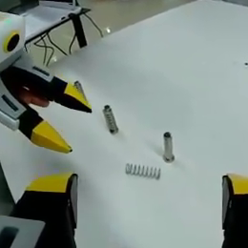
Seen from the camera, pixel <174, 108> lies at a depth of 37.7 centimetres.
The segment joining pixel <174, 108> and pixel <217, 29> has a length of 44.4 centimetres.
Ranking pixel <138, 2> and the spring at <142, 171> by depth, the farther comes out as pixel <138, 2>.
